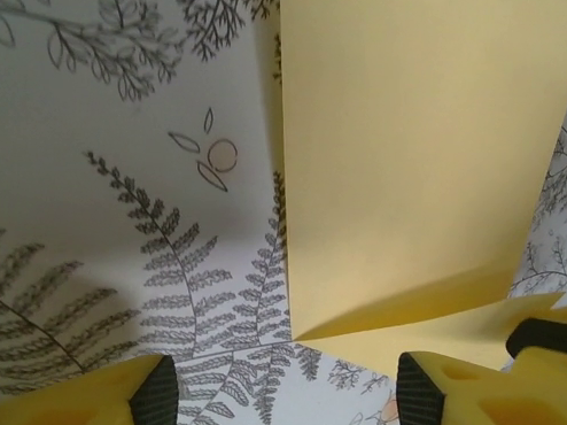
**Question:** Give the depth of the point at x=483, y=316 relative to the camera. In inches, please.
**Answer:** Close to 6.1 in.

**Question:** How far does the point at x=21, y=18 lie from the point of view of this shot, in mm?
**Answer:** Estimated at 69 mm.

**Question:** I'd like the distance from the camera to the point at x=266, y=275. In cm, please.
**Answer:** Maybe 11.7 cm.

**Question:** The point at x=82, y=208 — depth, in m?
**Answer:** The point at x=82, y=208 sits about 0.083 m away.

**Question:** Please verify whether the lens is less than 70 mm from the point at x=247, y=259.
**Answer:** No.

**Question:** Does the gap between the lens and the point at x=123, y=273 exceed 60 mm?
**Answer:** Yes.

